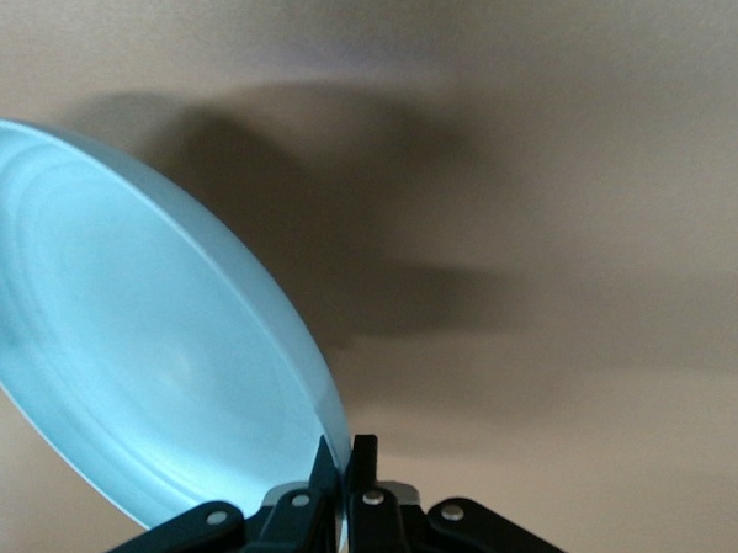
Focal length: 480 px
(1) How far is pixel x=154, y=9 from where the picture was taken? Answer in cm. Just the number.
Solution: 17.5
